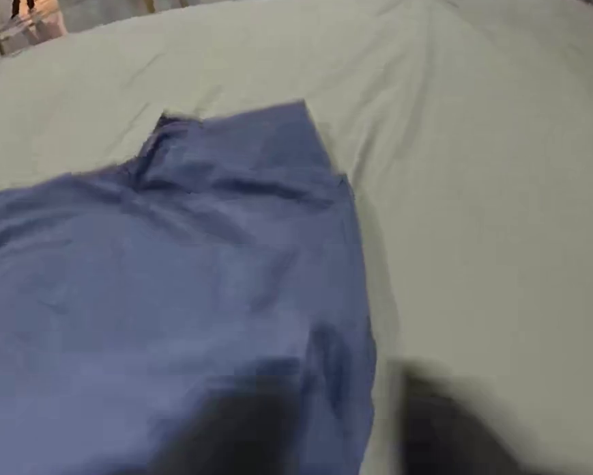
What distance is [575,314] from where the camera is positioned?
217 mm

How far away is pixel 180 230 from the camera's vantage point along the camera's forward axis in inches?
12.26

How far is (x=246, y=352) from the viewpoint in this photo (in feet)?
0.60

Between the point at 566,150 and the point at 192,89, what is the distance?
487mm

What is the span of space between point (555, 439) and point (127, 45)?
0.97m

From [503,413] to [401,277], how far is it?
0.12 m

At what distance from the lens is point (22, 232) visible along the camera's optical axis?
13.49 inches

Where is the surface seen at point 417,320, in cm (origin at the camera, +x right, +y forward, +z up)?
(7.8, 24.0, -5.5)

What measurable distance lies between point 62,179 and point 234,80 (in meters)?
0.27

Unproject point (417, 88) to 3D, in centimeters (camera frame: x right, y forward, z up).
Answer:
(14.8, 43.9, 18.4)

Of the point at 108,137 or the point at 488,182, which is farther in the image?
the point at 108,137

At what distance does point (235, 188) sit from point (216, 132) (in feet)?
0.31

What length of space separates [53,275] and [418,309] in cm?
29.6

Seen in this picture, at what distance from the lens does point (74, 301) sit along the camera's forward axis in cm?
27.4

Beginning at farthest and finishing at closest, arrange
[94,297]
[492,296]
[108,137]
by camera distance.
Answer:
[108,137], [94,297], [492,296]

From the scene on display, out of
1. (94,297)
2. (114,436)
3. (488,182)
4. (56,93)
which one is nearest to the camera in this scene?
(114,436)

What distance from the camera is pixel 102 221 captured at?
0.34m

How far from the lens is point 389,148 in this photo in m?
0.36

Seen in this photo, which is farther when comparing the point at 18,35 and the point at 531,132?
the point at 18,35

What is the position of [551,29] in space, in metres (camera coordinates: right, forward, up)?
(0.485, 0.559, 0.396)

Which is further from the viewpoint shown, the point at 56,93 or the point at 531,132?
the point at 56,93

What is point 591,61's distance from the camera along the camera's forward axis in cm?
46.0

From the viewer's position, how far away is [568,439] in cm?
16.8
